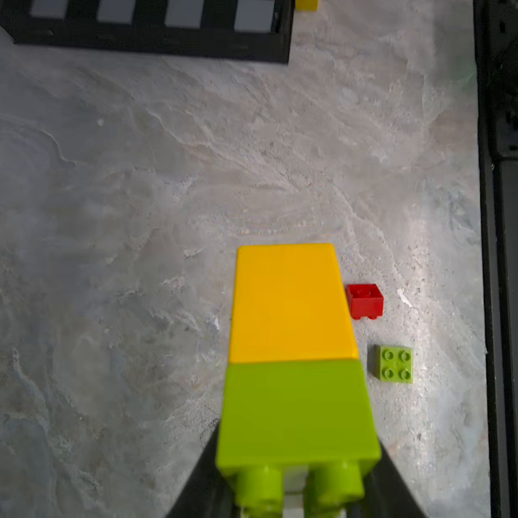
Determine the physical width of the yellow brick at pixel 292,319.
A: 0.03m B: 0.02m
A
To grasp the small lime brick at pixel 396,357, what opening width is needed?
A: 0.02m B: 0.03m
B
